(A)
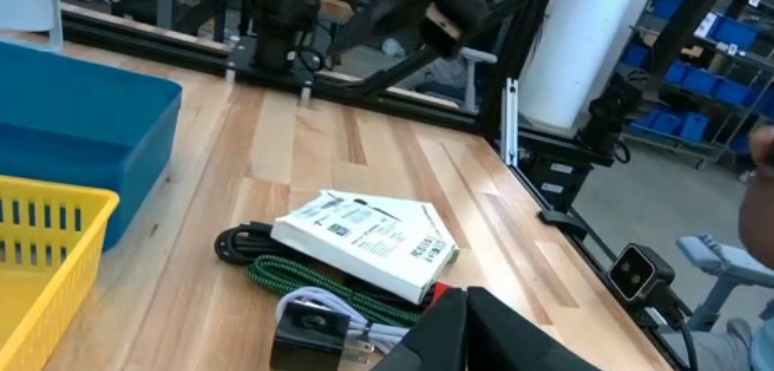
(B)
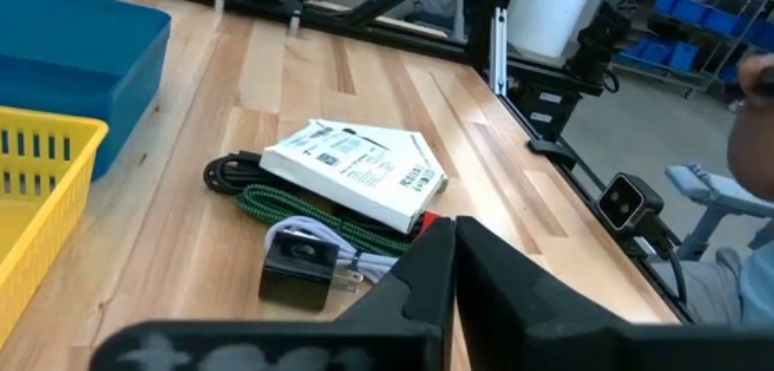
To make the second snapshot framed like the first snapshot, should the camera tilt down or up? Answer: Up.
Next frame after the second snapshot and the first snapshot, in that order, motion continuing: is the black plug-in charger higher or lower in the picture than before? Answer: Lower.
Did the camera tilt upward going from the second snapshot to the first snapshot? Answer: Yes.
